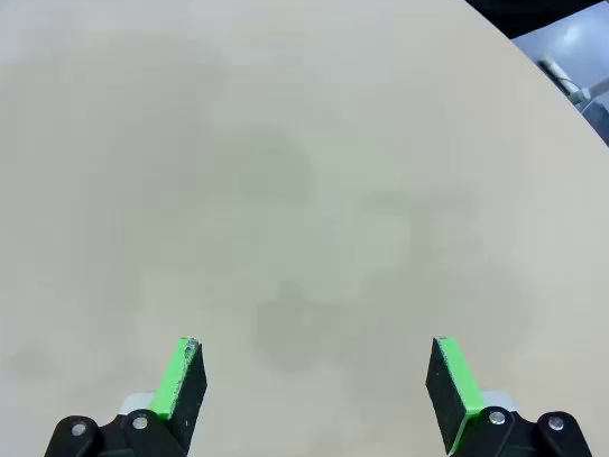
How long would a straight line from pixel 460,218 to pixel 509,107 be in centimeters?
=> 11.7 centimeters
Is pixel 460,218 nearer than 50 centimeters to the camera or not?
=> yes
How much distance separates the camera from pixel 509,170 in centimeters?
=> 30.0 centimeters
Tell me how far into the scene pixel 526,392 sits, measured from the camera. Use centimeters.
=> 27.9 centimeters
Now find how far pixel 52,7 is from pixel 212,410. Use centimeters.
=> 33.7 centimeters
farther from camera: pixel 509,107 or pixel 212,410?
=> pixel 509,107
I want to know how far pixel 52,7 is from the camera. Use centimeters.
=> 25.4 centimeters
